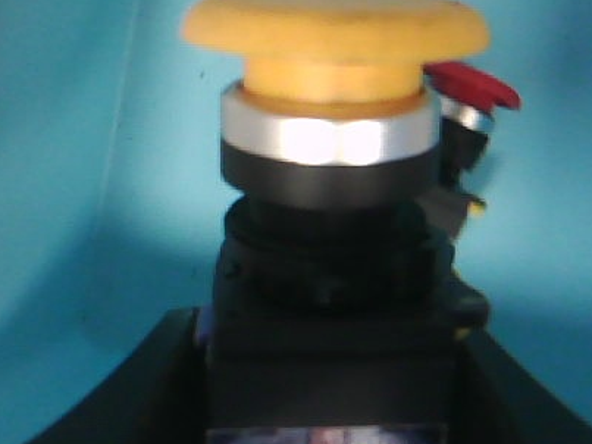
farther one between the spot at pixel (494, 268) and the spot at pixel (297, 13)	the spot at pixel (494, 268)
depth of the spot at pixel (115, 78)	267 millimeters
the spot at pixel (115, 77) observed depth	267 millimeters
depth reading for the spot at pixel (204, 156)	272 millimeters
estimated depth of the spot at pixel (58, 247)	246 millimeters
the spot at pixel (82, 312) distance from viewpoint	271 millimeters
